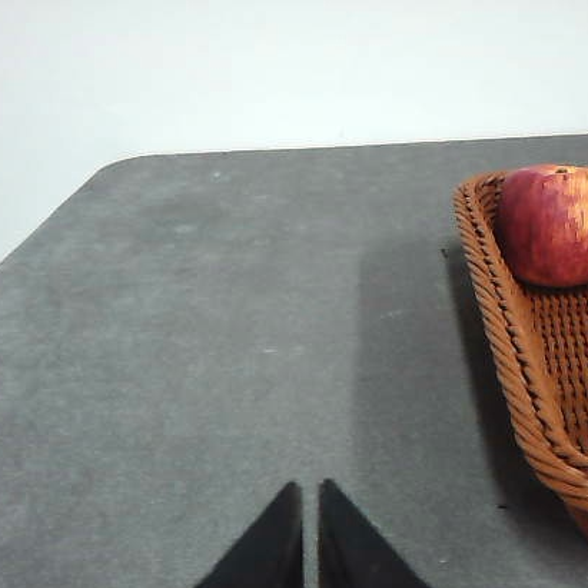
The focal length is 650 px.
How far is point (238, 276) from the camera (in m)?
0.461
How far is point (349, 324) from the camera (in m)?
0.398
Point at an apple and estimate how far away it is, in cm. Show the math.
Location: (560, 225)
Endpoints: (560, 165), (560, 286)
Size in pixels = 286 − 165 = 121 px
True size ≈ 6.8 cm
Distance = focal length × true size ÷ size in pixels = 650 × 6.8 ÷ 121 = 36.5 cm
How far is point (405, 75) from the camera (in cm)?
66.1
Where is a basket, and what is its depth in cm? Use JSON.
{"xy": [584, 354], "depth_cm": 33.6}
